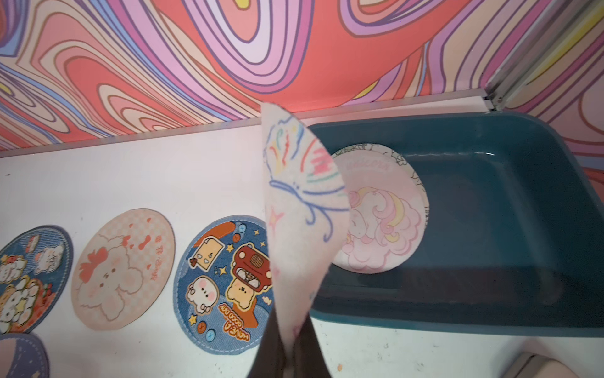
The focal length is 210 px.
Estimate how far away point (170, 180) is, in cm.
40.9
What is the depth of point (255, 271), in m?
0.318
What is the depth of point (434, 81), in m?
0.410
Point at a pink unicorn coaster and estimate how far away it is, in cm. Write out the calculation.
Pixel: (387, 192)
Edge pixels: (380, 144), (381, 272)
Span in pixels = sqrt((381 - 380)**2 + (272 - 144)**2) = 128 px
Real span ~ 18.6 cm
Distance = focal length * real span / span in pixels = 210 * 18.6 / 128 = 30.5 cm
